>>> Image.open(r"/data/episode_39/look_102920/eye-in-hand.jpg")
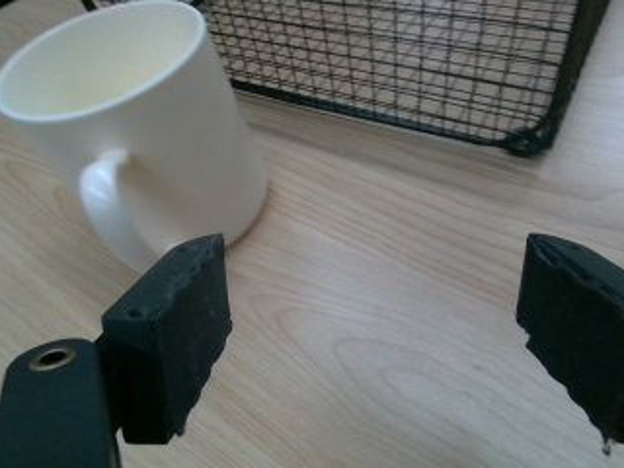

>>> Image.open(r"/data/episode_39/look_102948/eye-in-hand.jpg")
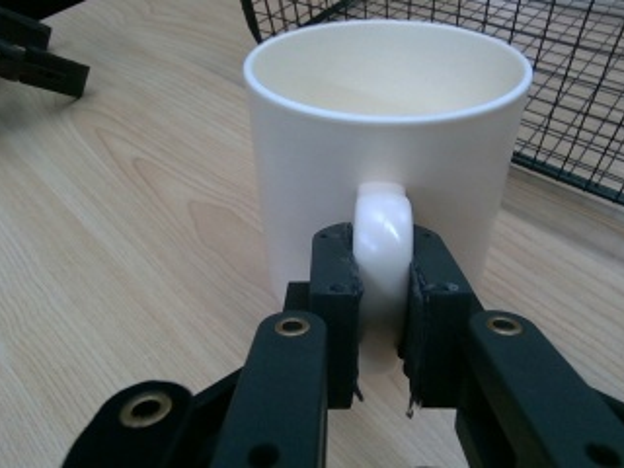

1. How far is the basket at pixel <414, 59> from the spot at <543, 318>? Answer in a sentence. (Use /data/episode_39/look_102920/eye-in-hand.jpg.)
A straight line from the basket at pixel <414, 59> to the spot at <543, 318> would be 23.7 centimeters long.
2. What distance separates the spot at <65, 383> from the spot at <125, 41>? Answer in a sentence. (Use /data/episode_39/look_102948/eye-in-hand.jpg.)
Going straight from the spot at <65, 383> to the spot at <125, 41> covers 29.6 centimeters.
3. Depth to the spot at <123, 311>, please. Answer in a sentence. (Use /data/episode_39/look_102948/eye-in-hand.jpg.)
By my estimate, the spot at <123, 311> is 19.7 centimeters from the camera.
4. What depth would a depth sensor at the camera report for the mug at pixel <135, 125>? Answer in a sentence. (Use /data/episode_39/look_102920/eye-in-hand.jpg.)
Looking through the camera, the mug at pixel <135, 125> is about 14.5 centimeters away.
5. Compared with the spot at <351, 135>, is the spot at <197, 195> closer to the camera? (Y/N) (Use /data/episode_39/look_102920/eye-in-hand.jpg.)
Y
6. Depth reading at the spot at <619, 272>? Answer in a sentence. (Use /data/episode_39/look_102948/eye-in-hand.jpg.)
The image puts the spot at <619, 272> at a depth of 16.9 centimeters.
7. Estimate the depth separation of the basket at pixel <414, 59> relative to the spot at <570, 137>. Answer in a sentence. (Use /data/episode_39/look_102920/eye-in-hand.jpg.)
The basket at pixel <414, 59> sits deeper in the scene than the spot at <570, 137>, by 6.6 centimeters.
